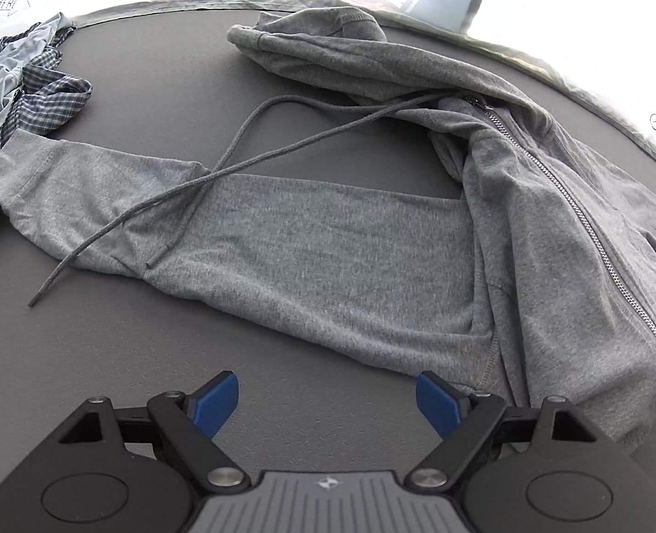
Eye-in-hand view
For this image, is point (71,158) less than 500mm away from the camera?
yes
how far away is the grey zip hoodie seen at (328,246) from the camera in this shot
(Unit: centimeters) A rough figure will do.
25cm
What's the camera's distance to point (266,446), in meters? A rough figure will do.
0.20m
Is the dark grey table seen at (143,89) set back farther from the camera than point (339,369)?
yes
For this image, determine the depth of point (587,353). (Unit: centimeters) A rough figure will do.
19cm
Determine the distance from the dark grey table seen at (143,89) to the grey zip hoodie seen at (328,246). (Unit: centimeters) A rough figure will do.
28cm
